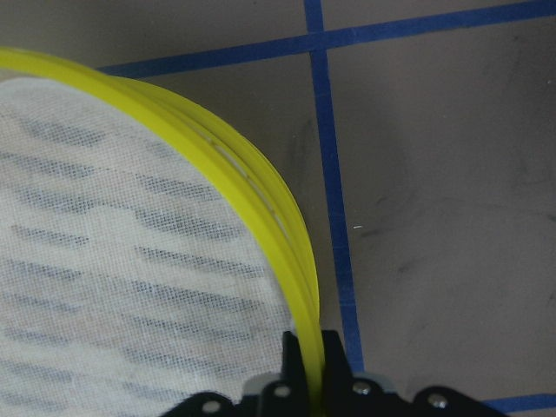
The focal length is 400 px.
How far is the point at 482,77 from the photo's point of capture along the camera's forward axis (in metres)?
0.24

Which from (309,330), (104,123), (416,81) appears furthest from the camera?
(416,81)

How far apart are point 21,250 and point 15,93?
6.1 cm

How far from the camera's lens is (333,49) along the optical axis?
0.24m

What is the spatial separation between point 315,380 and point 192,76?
0.621 feet

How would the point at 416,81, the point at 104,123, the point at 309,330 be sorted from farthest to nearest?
the point at 416,81
the point at 104,123
the point at 309,330

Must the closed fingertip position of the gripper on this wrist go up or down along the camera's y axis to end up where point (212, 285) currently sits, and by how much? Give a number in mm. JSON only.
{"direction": "up", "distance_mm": 29}

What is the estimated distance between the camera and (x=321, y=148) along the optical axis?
0.804ft

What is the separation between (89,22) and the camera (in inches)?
9.61

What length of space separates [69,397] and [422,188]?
0.692 ft

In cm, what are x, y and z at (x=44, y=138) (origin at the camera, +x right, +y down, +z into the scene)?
(-9.1, -2.6, 15.3)

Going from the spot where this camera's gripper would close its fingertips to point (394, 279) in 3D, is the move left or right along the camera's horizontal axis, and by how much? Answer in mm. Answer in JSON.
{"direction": "right", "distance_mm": 59}

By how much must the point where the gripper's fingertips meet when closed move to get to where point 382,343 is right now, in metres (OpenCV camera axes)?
(0.052, 0.027, 0.094)

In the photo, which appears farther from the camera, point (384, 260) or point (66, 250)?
point (384, 260)

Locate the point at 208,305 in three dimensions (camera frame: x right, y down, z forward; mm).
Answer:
(-30, 40, 160)

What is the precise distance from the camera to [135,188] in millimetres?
156

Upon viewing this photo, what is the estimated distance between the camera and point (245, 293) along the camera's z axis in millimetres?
157

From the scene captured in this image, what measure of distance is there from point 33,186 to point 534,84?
0.878 ft

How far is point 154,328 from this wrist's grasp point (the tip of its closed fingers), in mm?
64

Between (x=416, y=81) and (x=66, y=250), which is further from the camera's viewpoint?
(x=416, y=81)

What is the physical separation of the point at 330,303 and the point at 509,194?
128mm

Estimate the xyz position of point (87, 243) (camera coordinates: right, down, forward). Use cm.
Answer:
(-7.8, 1.5, 15.9)

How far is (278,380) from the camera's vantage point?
11.7 centimetres

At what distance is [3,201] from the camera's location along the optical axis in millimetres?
158

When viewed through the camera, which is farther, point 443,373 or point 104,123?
point 443,373

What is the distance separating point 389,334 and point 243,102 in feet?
0.56

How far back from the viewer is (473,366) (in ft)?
0.83
